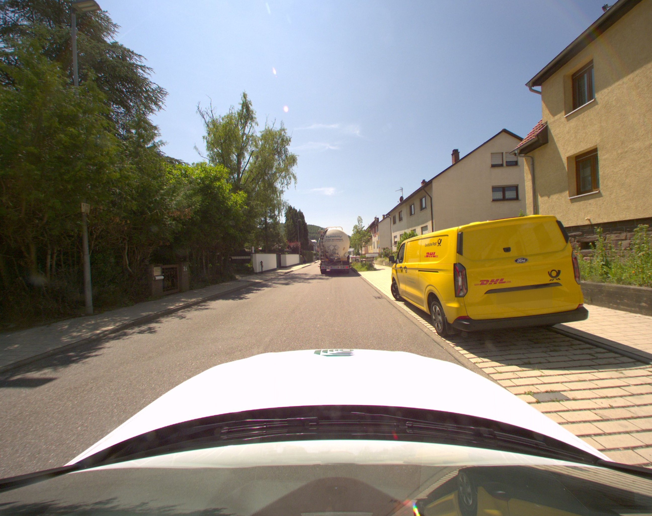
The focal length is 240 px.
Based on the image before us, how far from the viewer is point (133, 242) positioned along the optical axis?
774 centimetres

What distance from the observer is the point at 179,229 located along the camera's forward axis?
9.76 meters

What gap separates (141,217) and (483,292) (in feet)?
33.5

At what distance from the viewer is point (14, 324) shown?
560 cm

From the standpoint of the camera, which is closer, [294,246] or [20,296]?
[20,296]

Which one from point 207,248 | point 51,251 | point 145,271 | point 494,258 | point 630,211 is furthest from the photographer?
point 207,248

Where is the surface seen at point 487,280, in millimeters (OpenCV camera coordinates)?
(2357, 357, 3657)

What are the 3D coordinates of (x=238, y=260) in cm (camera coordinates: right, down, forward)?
(-791, 31, 2085)

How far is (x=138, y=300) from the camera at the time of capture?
825 centimetres

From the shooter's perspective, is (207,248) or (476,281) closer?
(476,281)

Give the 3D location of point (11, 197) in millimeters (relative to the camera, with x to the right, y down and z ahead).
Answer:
(-6380, -1172, 4876)

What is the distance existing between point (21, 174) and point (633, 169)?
14.6 m

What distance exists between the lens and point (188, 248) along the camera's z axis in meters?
11.1

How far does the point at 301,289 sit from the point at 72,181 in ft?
26.3

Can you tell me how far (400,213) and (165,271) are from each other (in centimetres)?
2739

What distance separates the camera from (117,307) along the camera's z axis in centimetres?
738

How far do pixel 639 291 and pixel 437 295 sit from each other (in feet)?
12.6

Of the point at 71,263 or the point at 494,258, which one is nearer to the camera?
the point at 494,258

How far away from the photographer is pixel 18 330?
534 centimetres

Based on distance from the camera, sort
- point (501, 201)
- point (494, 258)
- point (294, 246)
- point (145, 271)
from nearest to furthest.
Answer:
point (494, 258) → point (145, 271) → point (501, 201) → point (294, 246)

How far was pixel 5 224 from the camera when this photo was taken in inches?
204

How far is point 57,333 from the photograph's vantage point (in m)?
5.01

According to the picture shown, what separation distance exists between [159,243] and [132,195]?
2271mm
